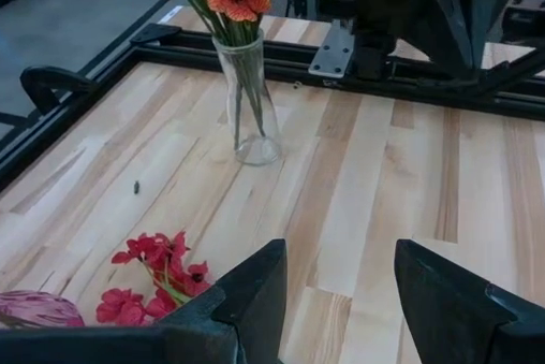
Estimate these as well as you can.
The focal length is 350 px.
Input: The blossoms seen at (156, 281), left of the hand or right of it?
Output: left
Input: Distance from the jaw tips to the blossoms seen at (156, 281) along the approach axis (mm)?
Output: 149
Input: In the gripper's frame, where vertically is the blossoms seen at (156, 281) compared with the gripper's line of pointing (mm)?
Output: 109 down
